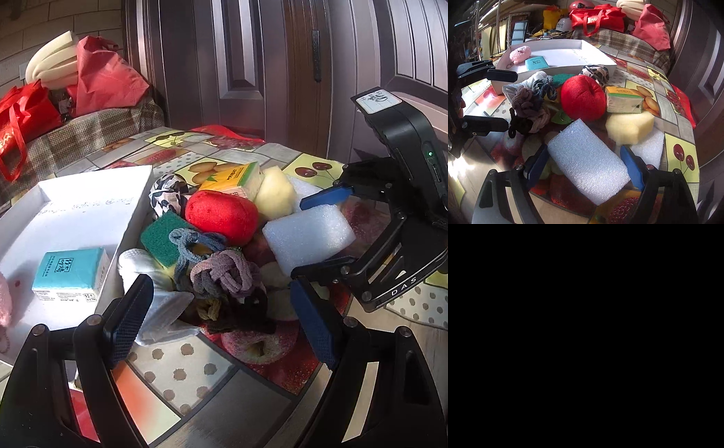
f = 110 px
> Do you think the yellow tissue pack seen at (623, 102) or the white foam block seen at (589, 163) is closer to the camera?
white foam block
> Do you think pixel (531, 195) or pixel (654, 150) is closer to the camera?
pixel (531, 195)
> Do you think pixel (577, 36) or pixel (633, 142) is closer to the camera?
pixel (633, 142)
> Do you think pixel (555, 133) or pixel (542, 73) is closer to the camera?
pixel (555, 133)
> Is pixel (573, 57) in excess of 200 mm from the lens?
Yep.
